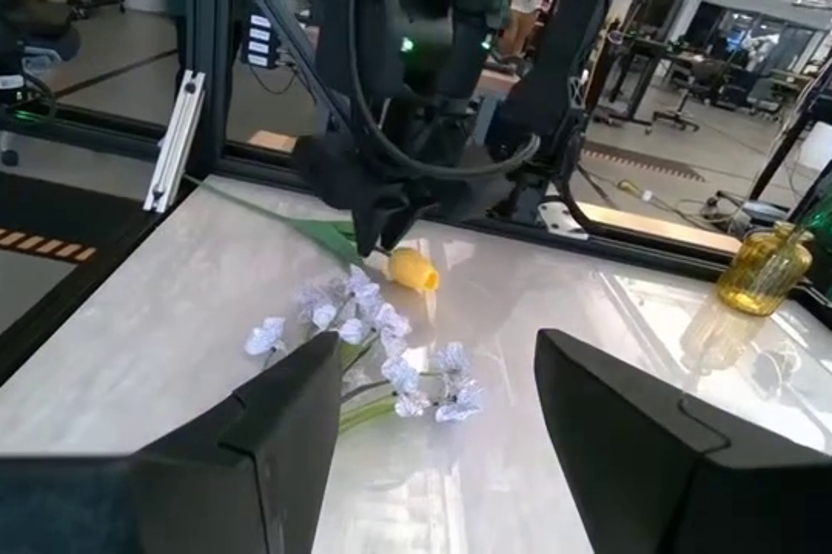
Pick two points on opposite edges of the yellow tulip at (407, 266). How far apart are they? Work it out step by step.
True size ≈ 4.6 cm
Edges: (389, 259), (437, 279)
Apparent size = √((437 − 389)² + (279 − 259)²) = 52 px
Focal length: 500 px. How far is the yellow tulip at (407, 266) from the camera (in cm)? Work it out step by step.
Depth = focal length × true size ÷ apparent size = 500 × 4.6 ÷ 52 = 44.2 cm
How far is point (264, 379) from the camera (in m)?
0.081
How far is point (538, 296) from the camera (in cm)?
48.4
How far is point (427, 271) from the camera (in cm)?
42.7
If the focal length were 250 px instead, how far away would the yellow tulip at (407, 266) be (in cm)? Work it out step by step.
Depth = focal length × true size ÷ apparent size = 250 × 4.6 ÷ 52 = 22.1 cm
